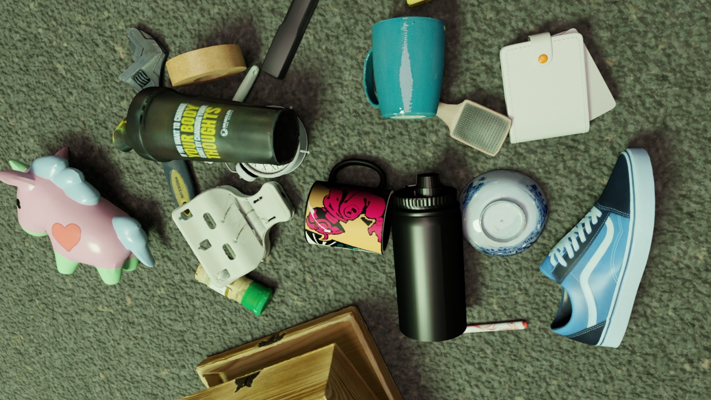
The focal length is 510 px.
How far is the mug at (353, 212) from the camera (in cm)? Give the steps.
Edge pixels: (349, 158), (349, 249)
True span across the line of sight ≈ 11.6 cm
Apparent span = 249 − 158 = 91 px
Distance = focal length × true span ÷ apparent span = 510 × 11.6 ÷ 91 = 65.0 cm
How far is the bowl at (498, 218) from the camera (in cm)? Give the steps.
Edge pixels: (461, 211), (548, 211)
True span across the line of sight ≈ 10.6 cm
Apparent span = 548 − 461 = 87 px
Distance = focal length × true span ÷ apparent span = 510 × 10.6 ÷ 87 = 62.1 cm
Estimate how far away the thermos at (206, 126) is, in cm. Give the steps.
Edge pixels: (120, 122), (296, 153)
True span across the line of sight ≈ 22.0 cm
Apparent span = √((296 − 120)² + (153 − 122)²) = 179 px
Distance = focal length × true span ÷ apparent span = 510 × 22.0 ÷ 179 = 62.7 cm
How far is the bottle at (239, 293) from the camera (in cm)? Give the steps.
Edge pixels: (198, 265), (267, 305)
True span across the line of sight ≈ 11.5 cm
Apparent span = √((267 − 198)² + (305 − 265)²) = 80 px
Distance = focal length × true span ÷ apparent span = 510 × 11.5 ÷ 80 = 73.3 cm
